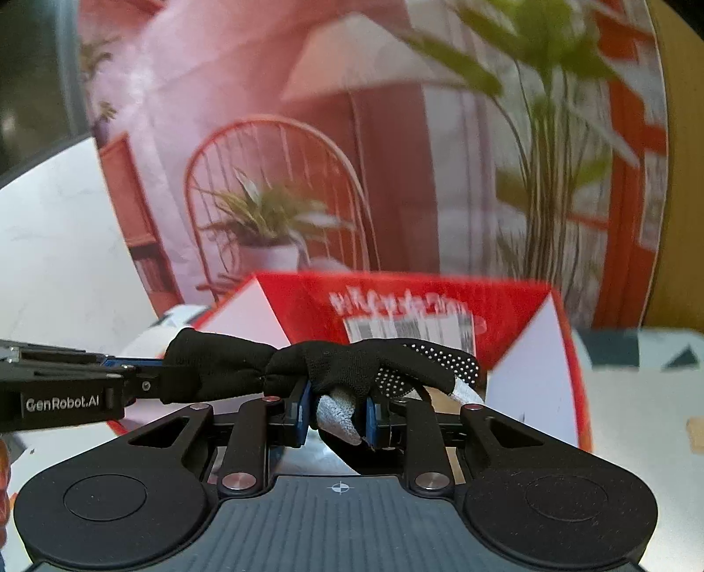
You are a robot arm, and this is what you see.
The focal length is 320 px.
Operator: Estimate the distance from the camera to pixel (390, 429). (Unit: inches) Tell me briefly.
Robot: The depth is 3.5 inches.
Operator: What depth does the camera see pixel (171, 383) at in inches? Tell me briefly.
Robot: 7.2 inches, roughly.
Operator: Depth to pixel (532, 322), please. (Unit: inches) Tell me briefly.
Robot: 9.6 inches or so.
Operator: what depth is pixel (474, 303) at
(Unit: inches) Tell me briefly.
Robot: 10.4 inches, roughly.
Operator: I want to know how far pixel (508, 79) is from the camera. (Unit: inches) Tell me briefly.
Robot: The depth is 12.4 inches.
Operator: How far away does pixel (305, 52) sit from the point where this was shot in inches? Tell me briefly.
Robot: 15.3 inches, roughly.
